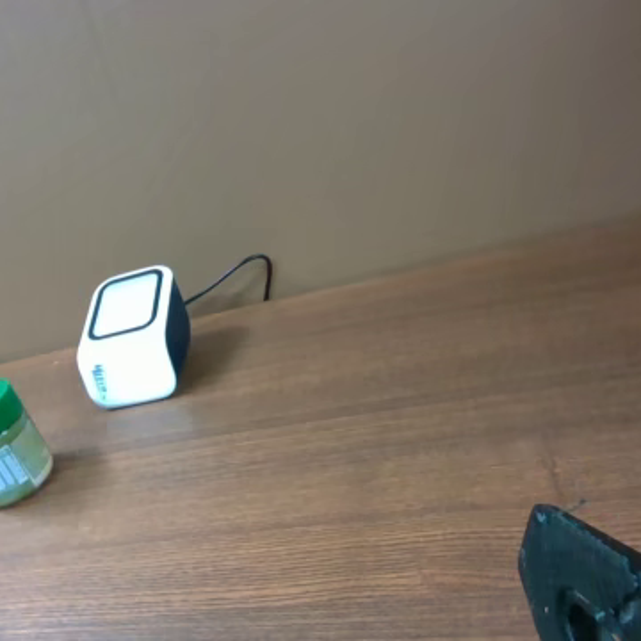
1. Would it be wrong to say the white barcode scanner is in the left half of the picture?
No.
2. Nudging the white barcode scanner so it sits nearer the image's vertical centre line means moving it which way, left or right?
Right.
